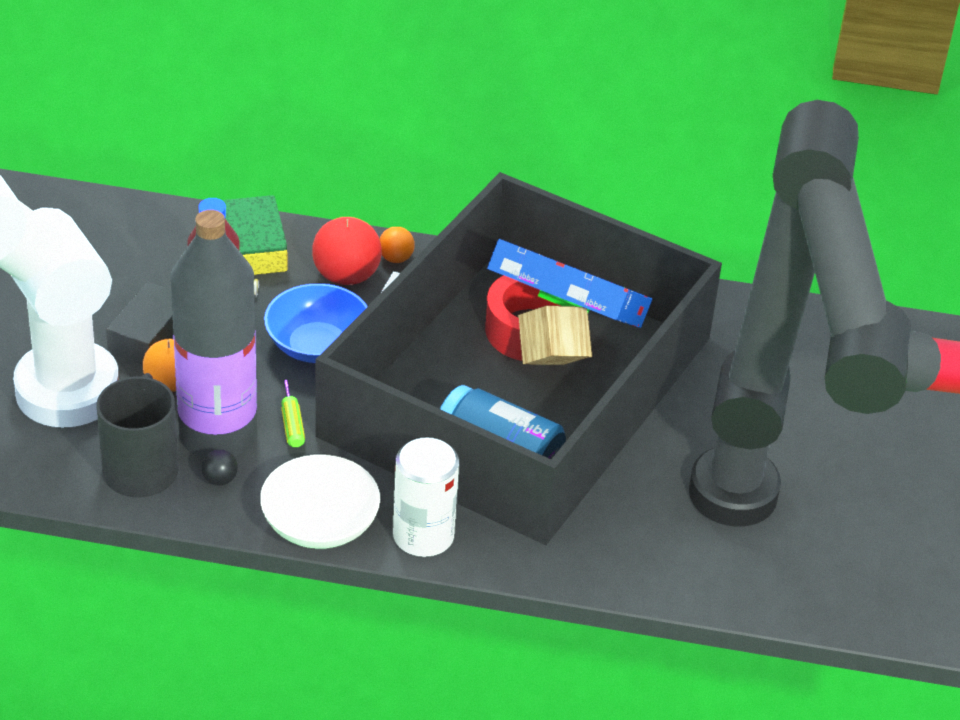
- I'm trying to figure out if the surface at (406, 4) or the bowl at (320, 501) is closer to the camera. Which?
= bowl at (320, 501)
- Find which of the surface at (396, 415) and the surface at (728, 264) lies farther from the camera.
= surface at (728, 264)
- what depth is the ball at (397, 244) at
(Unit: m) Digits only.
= 2.72
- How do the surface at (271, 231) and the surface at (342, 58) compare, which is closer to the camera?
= surface at (271, 231)
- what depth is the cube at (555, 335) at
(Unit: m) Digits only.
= 2.53
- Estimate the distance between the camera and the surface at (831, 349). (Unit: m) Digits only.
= 2.11
